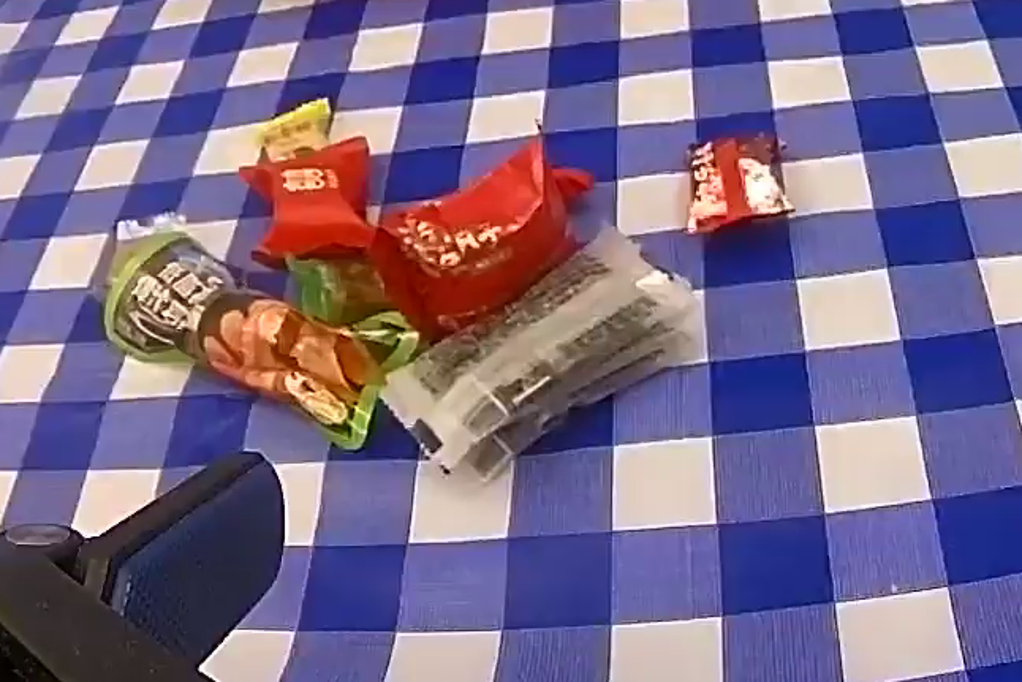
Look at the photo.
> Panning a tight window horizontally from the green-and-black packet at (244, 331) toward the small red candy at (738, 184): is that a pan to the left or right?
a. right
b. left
a. right
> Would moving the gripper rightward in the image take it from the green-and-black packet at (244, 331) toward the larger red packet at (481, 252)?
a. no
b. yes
b. yes
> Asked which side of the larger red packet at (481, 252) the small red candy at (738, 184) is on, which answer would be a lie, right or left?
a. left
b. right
a. left
